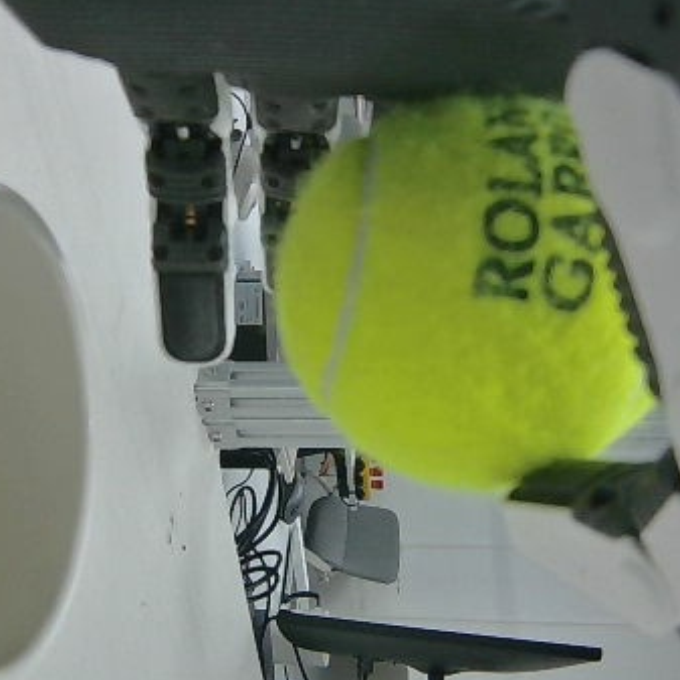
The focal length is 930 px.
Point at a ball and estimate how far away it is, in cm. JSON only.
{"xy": [471, 313], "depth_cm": 11.0}
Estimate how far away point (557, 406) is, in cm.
11.3
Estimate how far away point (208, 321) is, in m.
0.18
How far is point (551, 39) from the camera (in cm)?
9.3
